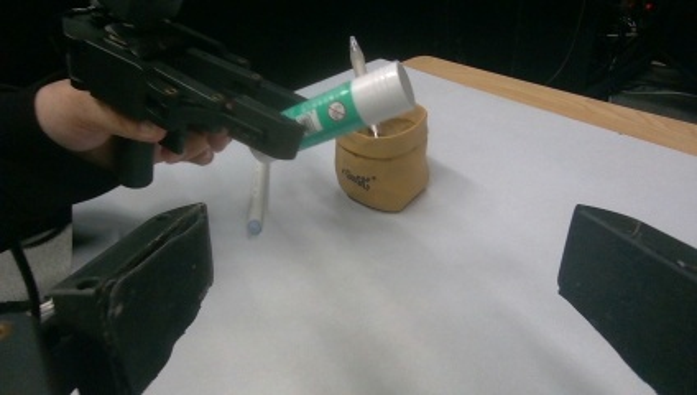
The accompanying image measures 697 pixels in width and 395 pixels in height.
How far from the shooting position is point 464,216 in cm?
29.6

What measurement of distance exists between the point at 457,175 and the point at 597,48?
4.973 ft

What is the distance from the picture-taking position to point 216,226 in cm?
33.6

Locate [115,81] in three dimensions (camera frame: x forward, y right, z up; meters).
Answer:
(0.180, -0.118, 0.059)

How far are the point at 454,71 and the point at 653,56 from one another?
1721mm

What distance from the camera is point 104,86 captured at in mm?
183

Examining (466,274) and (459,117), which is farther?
(459,117)

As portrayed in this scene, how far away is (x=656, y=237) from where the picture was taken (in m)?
0.067

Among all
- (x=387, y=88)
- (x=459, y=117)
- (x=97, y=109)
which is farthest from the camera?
(x=459, y=117)

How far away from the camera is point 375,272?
0.867ft

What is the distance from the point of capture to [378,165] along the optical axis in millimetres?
282

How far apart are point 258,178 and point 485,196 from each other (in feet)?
0.732

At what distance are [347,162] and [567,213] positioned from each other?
7.12 inches

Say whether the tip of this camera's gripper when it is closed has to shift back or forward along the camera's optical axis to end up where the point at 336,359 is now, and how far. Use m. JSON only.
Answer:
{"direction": "forward", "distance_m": 0.104}

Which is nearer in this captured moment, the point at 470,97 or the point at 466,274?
the point at 466,274

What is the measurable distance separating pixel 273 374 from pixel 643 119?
0.465 metres

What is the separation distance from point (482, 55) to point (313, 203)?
57.31 inches

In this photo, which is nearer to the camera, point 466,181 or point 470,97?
point 466,181

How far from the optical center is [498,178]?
327 millimetres

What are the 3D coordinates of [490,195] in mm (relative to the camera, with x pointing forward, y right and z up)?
(312, 125, 2)

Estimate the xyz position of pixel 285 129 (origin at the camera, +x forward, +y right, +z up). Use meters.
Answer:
(0.190, -0.033, 0.036)

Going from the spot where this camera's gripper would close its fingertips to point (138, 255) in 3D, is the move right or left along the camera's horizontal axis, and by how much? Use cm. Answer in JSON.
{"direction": "left", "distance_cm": 4.7}

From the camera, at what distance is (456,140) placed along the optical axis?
39.0 cm

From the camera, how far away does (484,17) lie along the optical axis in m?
1.431

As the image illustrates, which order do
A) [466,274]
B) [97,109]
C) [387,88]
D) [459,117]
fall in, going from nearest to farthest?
1. [387,88]
2. [97,109]
3. [466,274]
4. [459,117]

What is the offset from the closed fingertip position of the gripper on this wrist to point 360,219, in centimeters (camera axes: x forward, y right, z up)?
(20.0, 0.2, -1.3)

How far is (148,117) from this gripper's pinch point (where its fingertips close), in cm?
14.1
